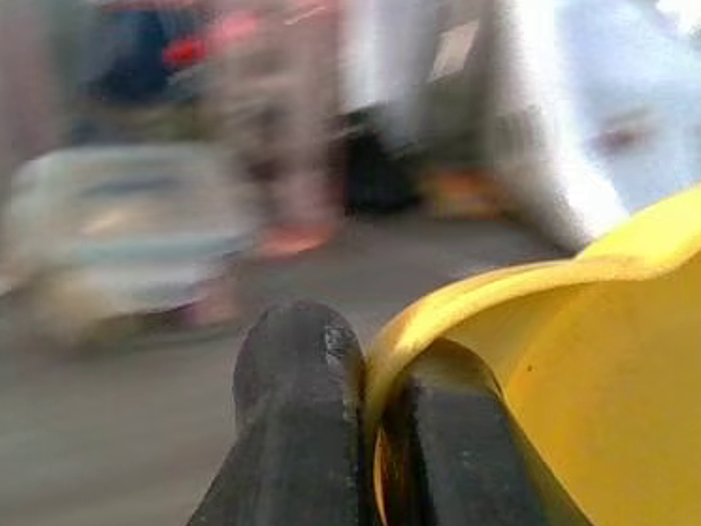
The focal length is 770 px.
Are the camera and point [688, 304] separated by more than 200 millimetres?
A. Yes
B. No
B.

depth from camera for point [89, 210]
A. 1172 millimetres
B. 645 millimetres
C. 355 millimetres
C.

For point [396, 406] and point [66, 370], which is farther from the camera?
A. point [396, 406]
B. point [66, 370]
B.

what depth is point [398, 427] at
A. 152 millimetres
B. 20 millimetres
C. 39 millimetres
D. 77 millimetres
D.

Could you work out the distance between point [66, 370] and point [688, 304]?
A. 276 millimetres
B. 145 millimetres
A.

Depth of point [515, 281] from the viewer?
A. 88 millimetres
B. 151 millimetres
A.

